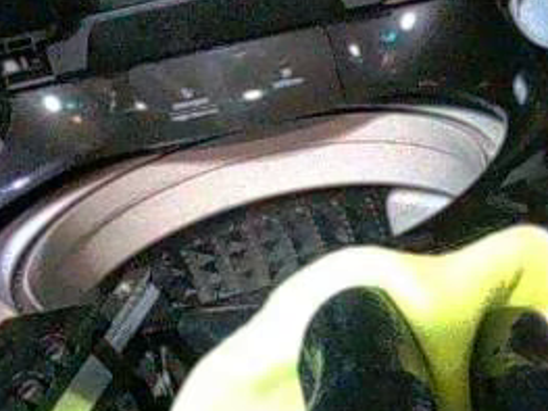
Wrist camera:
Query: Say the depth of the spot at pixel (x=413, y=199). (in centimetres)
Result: I'd estimate 70 cm.
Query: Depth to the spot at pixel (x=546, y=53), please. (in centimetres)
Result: Its depth is about 51 cm.
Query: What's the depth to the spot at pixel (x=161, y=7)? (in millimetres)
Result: 653 mm or so.
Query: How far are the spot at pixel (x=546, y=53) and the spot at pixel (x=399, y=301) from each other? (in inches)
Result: I get 18 in.
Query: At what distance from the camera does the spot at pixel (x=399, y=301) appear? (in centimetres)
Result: About 9 cm from the camera.
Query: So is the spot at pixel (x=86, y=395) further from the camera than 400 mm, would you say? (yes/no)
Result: no
